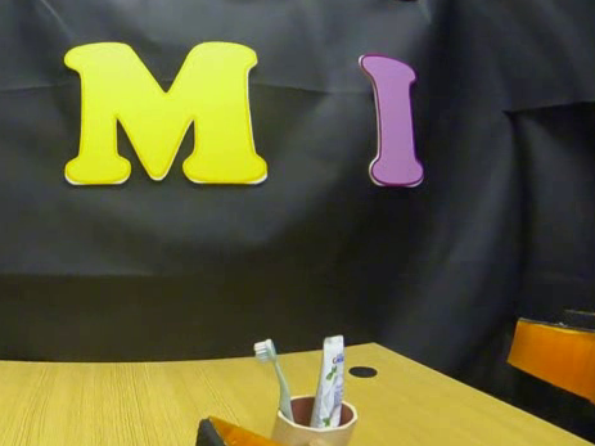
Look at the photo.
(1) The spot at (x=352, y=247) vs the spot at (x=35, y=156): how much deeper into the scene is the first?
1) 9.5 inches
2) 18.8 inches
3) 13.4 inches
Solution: 1)
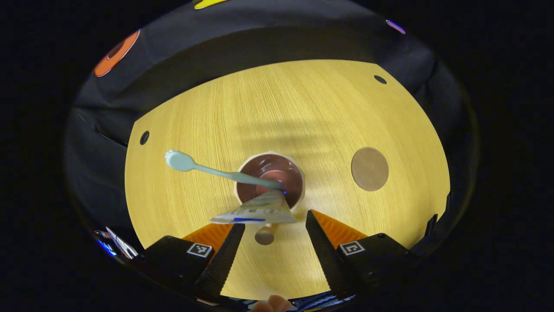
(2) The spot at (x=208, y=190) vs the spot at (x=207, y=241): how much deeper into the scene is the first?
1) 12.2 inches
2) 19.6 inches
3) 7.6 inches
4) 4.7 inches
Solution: 3)
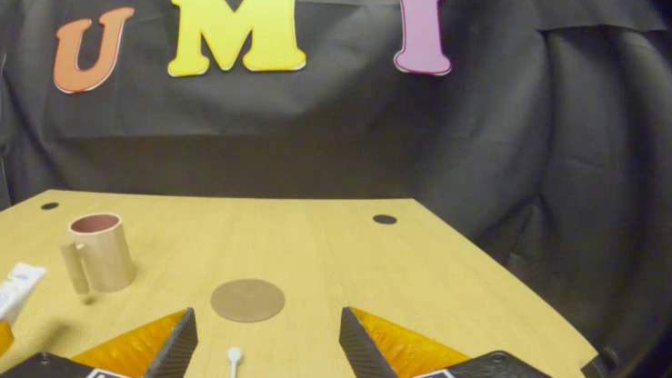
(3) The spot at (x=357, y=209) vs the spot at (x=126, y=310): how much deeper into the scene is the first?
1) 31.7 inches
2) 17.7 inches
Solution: 2)
